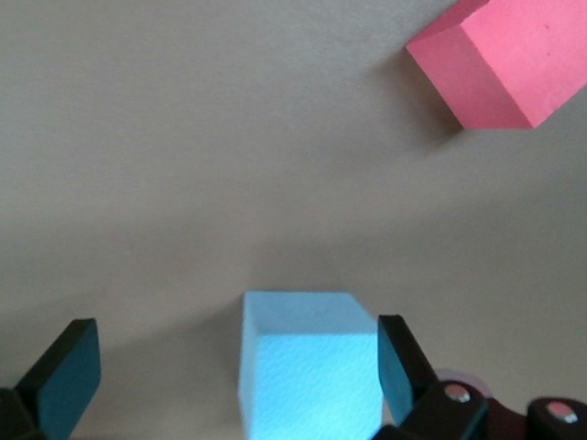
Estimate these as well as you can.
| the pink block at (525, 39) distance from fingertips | 179 mm. |
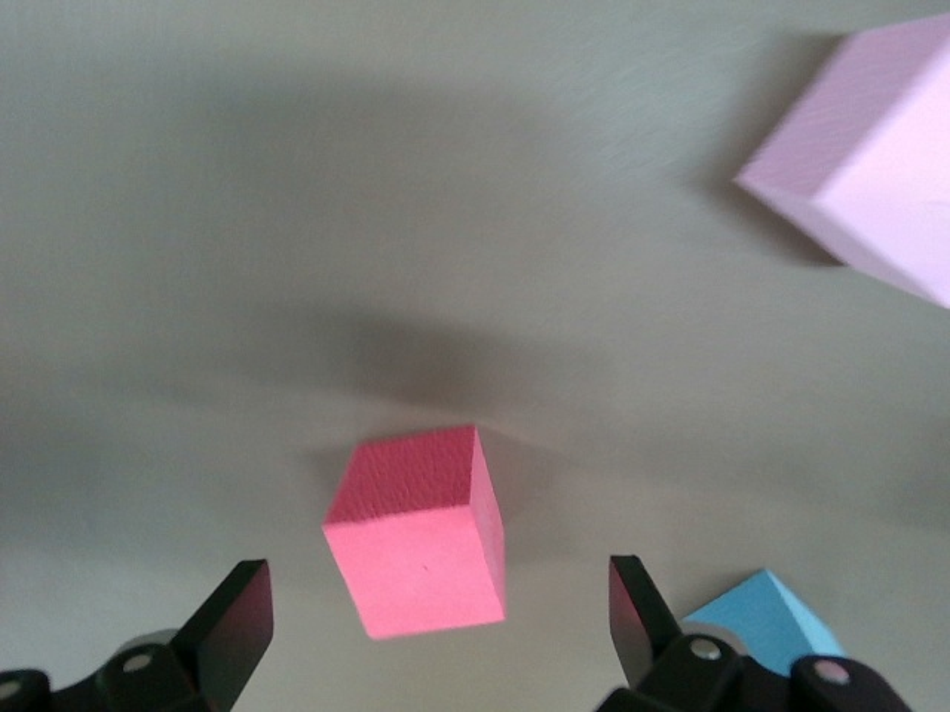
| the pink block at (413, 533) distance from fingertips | 63 mm. |
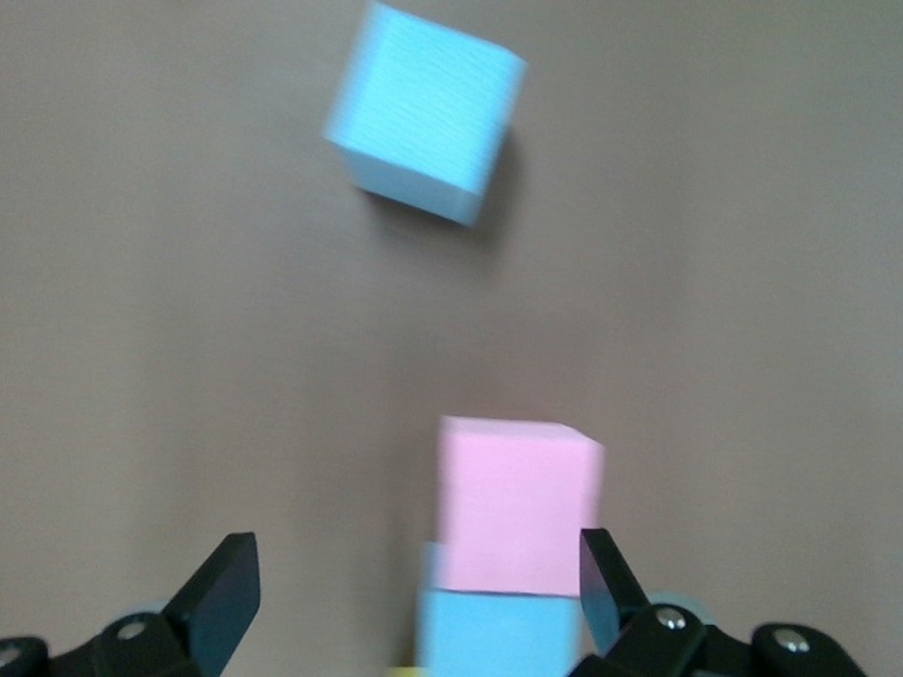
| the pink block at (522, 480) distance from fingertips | 58 mm. |
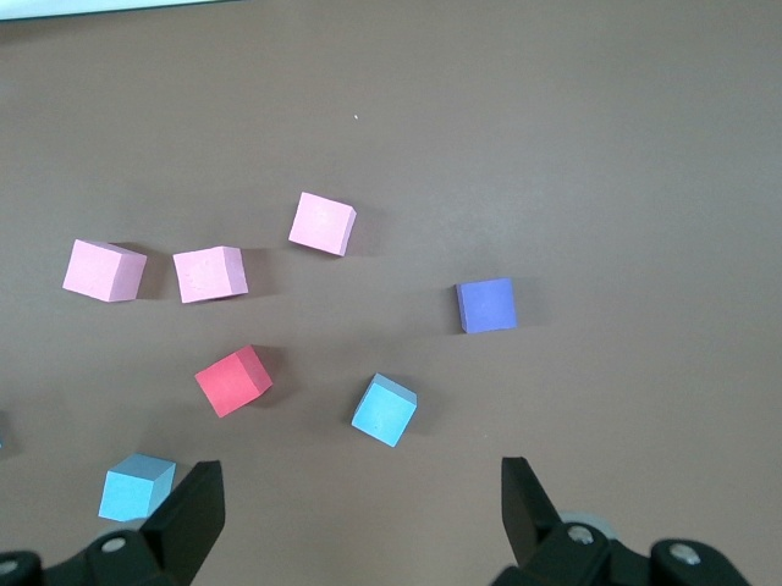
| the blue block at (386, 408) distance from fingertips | 413 mm. |
